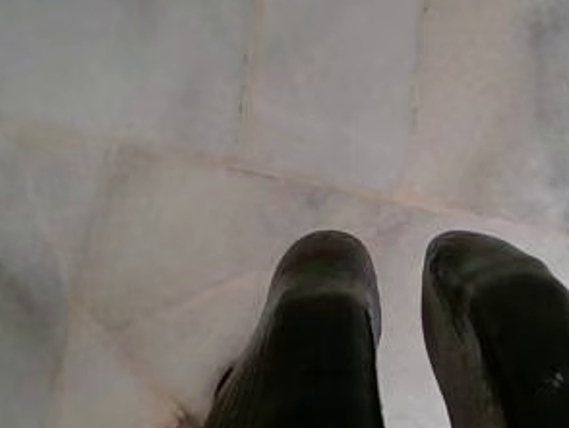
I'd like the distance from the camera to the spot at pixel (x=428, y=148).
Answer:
Approximately 663 mm
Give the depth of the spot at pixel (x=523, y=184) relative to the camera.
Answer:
Approximately 649 mm
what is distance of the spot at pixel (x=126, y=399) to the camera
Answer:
Approximately 674 mm
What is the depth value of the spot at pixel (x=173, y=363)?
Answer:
Approximately 671 mm
